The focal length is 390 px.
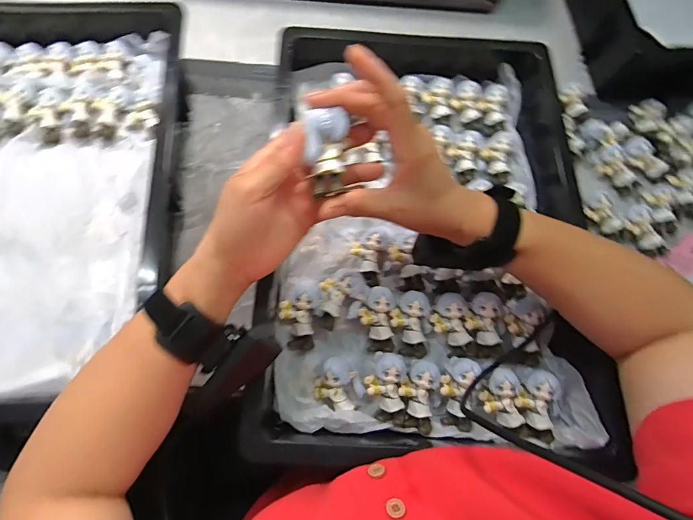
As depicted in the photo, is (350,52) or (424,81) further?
(424,81)

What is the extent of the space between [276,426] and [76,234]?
10.55 inches

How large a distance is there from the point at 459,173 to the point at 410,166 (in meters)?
0.203

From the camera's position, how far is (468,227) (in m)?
0.310

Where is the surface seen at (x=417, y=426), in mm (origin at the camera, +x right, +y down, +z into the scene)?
(61, 148, 365)

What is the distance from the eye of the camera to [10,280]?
33.6cm

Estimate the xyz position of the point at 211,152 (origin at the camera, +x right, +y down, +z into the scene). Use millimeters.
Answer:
(-165, -131, 458)

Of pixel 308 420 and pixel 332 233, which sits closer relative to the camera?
pixel 308 420

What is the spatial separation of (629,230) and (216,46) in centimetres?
53.4

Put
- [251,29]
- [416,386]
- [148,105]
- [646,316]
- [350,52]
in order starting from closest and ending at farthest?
[350,52] → [646,316] → [416,386] → [148,105] → [251,29]

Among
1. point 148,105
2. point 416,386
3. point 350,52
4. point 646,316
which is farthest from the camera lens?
point 148,105

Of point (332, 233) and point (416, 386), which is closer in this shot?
point (416, 386)

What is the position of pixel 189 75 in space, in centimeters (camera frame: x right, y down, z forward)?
(-19.9, -23.4, 47.1)

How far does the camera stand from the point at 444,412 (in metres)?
0.373

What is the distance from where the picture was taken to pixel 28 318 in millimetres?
335

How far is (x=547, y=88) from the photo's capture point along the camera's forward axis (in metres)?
0.437

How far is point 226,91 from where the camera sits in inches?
19.03

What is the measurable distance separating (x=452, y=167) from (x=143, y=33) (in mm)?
380

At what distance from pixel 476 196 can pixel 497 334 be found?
0.461 feet

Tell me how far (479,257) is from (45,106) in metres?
0.470

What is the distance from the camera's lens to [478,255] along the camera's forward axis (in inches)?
13.21

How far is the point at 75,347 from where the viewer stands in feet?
1.131

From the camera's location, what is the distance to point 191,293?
0.255 m
